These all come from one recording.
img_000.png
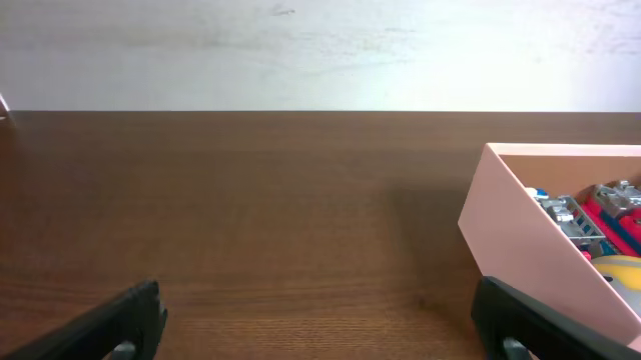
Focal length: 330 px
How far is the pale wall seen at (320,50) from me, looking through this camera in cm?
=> 55.2
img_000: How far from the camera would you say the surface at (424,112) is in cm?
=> 61.9
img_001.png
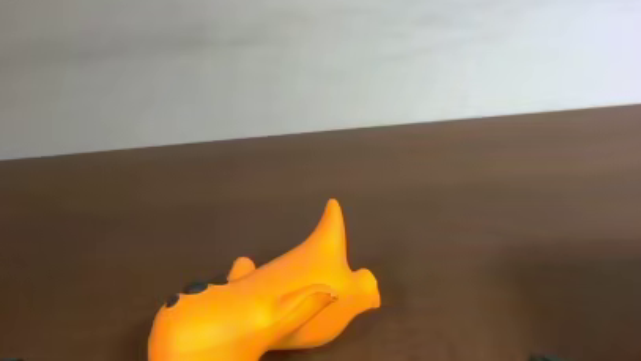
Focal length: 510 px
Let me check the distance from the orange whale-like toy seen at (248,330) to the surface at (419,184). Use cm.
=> 27.3
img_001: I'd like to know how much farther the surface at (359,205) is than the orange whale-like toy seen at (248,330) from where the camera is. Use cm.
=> 20.1
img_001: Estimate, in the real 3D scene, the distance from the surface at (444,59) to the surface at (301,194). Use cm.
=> 23.6
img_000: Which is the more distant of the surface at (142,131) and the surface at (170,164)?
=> surface at (142,131)
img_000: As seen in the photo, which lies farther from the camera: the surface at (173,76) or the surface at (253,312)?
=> surface at (173,76)
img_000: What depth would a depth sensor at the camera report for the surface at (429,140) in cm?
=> 52.6
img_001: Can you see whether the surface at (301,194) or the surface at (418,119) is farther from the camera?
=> surface at (418,119)
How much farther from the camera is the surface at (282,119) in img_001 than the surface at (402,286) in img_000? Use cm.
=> 33.0
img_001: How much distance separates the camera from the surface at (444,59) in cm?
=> 59.1
